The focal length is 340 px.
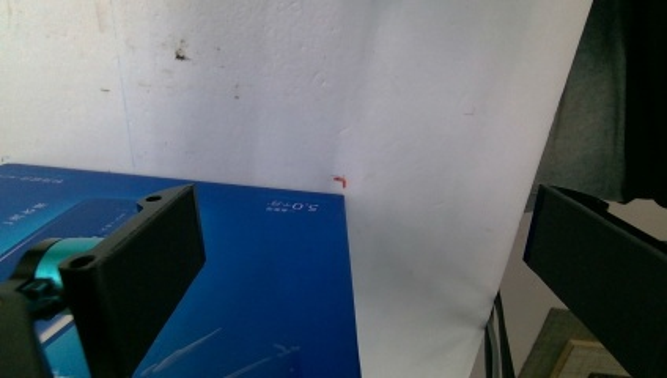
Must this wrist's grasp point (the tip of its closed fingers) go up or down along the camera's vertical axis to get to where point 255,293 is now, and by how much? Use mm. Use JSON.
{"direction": "down", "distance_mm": 38}

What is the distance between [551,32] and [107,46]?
0.285 meters

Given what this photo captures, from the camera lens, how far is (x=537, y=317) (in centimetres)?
107.5

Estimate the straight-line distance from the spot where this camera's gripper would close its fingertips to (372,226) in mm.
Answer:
156

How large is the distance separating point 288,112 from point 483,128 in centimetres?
13.7

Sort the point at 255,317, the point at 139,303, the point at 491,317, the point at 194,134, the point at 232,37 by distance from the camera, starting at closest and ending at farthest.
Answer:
the point at 139,303, the point at 255,317, the point at 232,37, the point at 194,134, the point at 491,317

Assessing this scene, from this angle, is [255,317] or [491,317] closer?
[255,317]

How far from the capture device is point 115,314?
61mm

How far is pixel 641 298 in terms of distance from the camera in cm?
6.6

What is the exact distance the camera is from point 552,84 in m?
0.230

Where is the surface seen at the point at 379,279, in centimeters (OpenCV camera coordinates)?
(3.9, 7.6, 28.6)

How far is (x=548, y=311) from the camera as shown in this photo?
3.501 feet

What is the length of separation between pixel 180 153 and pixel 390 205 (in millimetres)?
159

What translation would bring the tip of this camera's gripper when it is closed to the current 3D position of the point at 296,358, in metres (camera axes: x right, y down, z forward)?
(-0.023, 0.052, 0.006)

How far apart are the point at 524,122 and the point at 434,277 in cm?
14.0

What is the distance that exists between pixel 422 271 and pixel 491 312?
0.079 metres

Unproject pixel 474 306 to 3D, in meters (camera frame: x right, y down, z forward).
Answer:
(0.123, 0.103, 0.298)

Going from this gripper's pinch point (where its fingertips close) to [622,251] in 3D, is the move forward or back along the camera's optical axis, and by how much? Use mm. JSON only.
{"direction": "back", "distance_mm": 44}

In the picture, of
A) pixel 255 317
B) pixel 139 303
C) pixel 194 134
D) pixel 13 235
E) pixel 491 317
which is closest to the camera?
pixel 139 303

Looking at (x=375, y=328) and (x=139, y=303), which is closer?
(x=139, y=303)

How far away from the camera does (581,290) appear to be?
0.263 feet

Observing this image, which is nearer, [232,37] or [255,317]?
[255,317]

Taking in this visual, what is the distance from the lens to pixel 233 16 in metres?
0.212

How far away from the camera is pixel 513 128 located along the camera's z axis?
0.241 metres

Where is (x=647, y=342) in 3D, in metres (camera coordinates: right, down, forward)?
(0.060, 0.029, 0.065)

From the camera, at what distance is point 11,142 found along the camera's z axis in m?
0.238

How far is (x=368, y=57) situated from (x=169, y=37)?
0.128m
